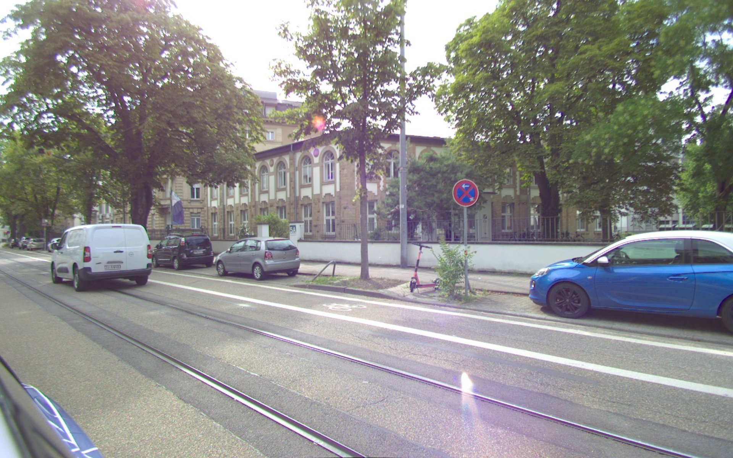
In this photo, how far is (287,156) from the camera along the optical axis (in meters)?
29.7

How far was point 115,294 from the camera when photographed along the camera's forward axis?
983cm

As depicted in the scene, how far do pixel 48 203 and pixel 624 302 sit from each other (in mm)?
56659

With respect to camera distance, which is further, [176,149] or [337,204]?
[337,204]

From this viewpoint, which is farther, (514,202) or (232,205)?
(232,205)

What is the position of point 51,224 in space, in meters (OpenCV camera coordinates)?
(-34.37, -0.39, 42.31)

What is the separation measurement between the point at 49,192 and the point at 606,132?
165 feet

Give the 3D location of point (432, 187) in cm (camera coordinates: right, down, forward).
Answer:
(380, -205, 2014)

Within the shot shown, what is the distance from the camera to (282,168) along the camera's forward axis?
30.5 metres

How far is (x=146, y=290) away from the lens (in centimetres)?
1070

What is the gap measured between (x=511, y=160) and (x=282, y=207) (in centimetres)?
1769

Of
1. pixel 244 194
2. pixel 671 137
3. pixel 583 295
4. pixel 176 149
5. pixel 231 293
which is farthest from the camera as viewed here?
pixel 244 194

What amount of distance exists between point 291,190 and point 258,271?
16.8m

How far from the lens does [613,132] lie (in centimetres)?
1502

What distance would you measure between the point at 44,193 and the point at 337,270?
43.9 metres

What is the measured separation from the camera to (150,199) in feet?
78.8

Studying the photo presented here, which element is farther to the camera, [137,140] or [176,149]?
[137,140]

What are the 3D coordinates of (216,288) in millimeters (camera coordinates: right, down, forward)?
(-4218, 1720, 11110)

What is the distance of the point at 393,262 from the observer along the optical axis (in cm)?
1517

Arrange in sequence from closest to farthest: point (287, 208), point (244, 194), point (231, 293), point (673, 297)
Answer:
point (673, 297) → point (231, 293) → point (287, 208) → point (244, 194)

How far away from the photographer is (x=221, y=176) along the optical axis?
19.5 metres

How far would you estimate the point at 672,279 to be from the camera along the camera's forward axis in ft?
18.8

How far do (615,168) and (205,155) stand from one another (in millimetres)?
23122
